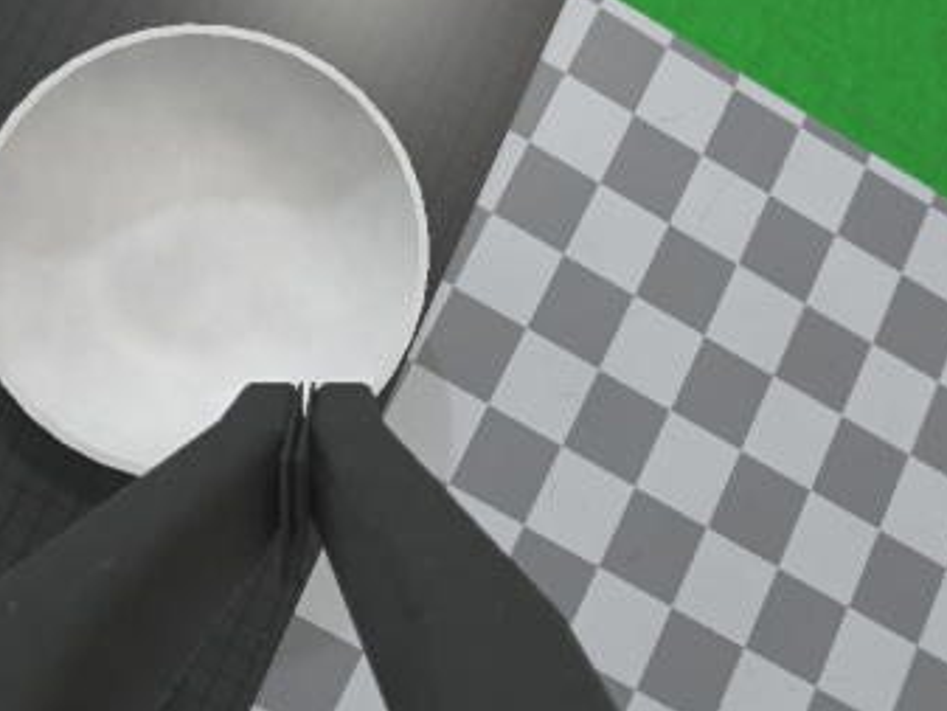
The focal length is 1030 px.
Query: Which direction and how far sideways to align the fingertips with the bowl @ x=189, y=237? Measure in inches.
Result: left: 1.9 inches
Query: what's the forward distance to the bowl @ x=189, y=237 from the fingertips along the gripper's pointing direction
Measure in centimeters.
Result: 16.9 centimeters
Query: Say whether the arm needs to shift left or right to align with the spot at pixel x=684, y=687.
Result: right
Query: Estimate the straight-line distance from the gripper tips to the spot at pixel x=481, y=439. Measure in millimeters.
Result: 189 millimeters
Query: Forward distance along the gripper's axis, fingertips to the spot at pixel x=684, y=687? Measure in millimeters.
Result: 161 millimeters
